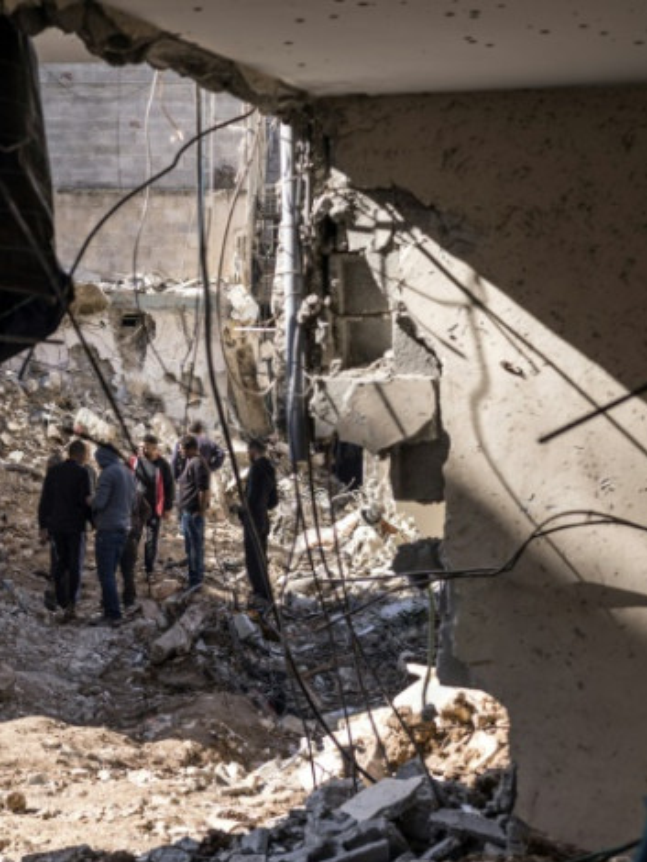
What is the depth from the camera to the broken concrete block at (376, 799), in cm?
622.3
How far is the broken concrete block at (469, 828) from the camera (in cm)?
580.5
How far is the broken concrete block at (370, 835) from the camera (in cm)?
585.9
